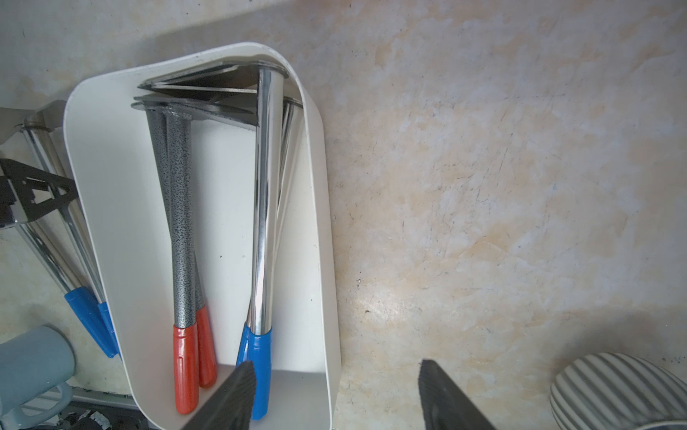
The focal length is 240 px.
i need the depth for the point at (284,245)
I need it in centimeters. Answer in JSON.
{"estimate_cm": 29.3}
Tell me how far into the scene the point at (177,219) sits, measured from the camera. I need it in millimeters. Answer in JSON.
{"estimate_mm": 260}
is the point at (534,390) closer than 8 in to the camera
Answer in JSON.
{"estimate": false}
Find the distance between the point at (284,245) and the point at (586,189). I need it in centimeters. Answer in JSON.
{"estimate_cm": 30.3}
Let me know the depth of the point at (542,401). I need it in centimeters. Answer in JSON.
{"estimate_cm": 26.1}
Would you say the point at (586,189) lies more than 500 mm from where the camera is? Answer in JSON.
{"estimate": false}
